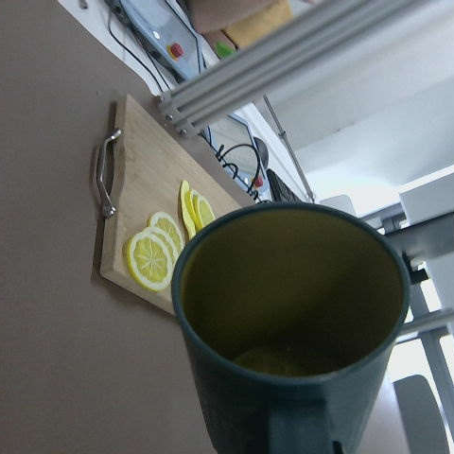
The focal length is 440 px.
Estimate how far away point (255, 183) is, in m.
1.10
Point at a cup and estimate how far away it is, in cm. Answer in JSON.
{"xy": [266, 330], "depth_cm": 21.0}
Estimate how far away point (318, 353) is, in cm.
21.1
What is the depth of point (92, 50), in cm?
51.6
